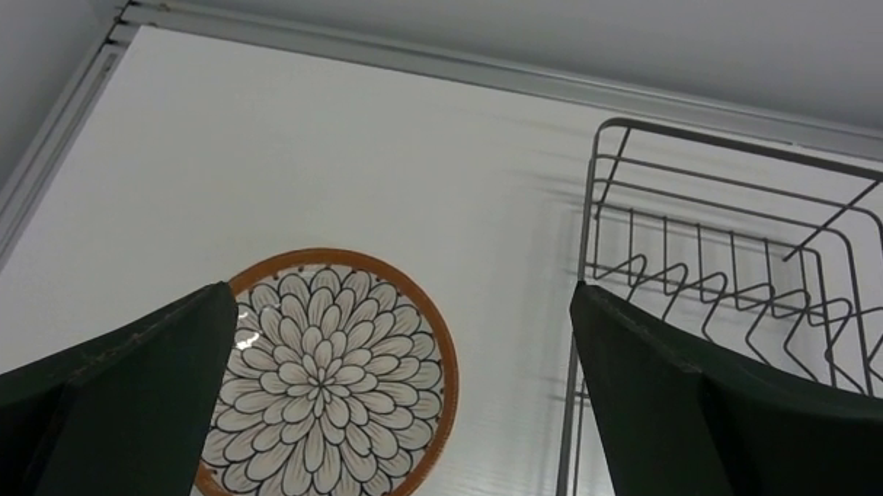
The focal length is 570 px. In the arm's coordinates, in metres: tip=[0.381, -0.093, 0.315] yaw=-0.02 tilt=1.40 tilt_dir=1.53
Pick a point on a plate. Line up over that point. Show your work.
Plate: pixel (335, 412)
Where the gripper would land: (376, 463)
Error right in the picture ≈ -0.032 m
Error up in the picture ≈ 0.036 m
Picture right, in the arm's axes = (cos(yaw), sin(yaw)) = (cos(-0.02), sin(-0.02)) = (1.000, -0.020)
Picture up, in the arm's axes = (-sin(yaw), cos(yaw)) = (0.020, 1.000)
Move = error right × picture right + error up × picture up = -0.032 × (1.000, -0.020) + 0.036 × (0.020, 1.000) = (-0.031, 0.037) m
Target = tip + move = (0.381, -0.093) + (-0.031, 0.037) = (0.350, -0.056) m
Length of the move = √((-0.031)² + 0.037²) = 0.048 m
Already lined up (within 0.02 m)? 0.048 ≥ 0.02, so no
